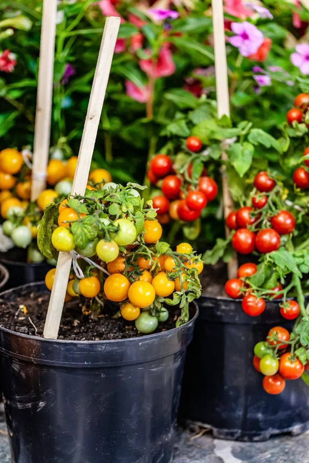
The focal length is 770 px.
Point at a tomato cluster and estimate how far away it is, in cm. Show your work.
Location: (181, 186)
Endpoints: (184, 221), (186, 139)
Apparent span = √((186 − 184)² + (221 − 139)²) = 82 px
Real span ≈ 9.9 cm
Depth = focal length × real span ÷ apparent span = 770 × 9.9 ÷ 82 = 93.0 cm
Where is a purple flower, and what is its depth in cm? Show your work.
Location: (246, 38)
Endpoints: (235, 22), (256, 52)
Apparent span = √((256 − 235)² + (52 − 22)²) = 37 px
Real span ≈ 4.5 cm
Depth = focal length × real span ÷ apparent span = 770 × 4.5 ÷ 37 = 93.6 cm
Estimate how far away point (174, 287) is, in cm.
78.8
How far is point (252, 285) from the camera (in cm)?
84.8
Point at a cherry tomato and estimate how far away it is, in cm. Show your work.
Location: (116, 287)
Endpoints: (113, 274), (120, 301)
Apparent span = √((120 − 113)² + (301 − 274)²) = 28 px
Real span ≈ 2.8 cm
Depth = focal length × real span ÷ apparent span = 770 × 2.8 ÷ 28 = 77.0 cm
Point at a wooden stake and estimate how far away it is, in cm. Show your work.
Location: (82, 167)
Endpoints: (50, 338), (112, 17)
Apparent span = √((112 − 50)² + (338 − 17)²) = 327 px
Real span ≈ 32.6 cm
Depth = focal length × real span ÷ apparent span = 770 × 32.6 ÷ 327 = 76.8 cm
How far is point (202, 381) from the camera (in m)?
0.92
